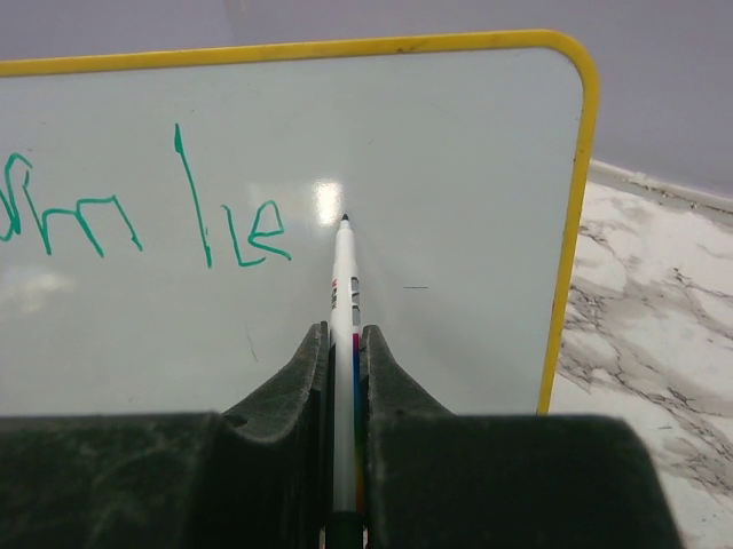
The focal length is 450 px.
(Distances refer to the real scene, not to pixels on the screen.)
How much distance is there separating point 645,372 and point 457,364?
0.668 ft

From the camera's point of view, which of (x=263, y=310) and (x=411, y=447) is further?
(x=263, y=310)

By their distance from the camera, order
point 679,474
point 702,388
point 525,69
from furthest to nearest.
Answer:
point 702,388, point 679,474, point 525,69

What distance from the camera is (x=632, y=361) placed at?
349 millimetres

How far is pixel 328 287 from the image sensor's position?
8.53 inches

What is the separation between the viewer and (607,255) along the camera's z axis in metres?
0.413

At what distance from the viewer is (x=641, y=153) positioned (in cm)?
46.8

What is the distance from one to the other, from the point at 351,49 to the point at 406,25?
414 millimetres

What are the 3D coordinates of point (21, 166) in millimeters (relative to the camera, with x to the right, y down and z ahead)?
(-159, -51, 202)

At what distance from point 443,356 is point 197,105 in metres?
0.162

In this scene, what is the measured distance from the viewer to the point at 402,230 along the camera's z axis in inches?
7.97

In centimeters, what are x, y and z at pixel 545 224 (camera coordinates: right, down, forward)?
(7.7, -2.3, 19.6)

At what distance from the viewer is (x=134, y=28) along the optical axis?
1.950 ft

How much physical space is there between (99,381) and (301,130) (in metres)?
0.185

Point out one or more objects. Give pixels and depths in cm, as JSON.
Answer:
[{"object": "white marker", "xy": [344, 280], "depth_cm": 16.1}]

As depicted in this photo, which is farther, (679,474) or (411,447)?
(679,474)

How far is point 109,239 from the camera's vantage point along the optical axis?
0.703 ft

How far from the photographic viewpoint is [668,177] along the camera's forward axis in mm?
465
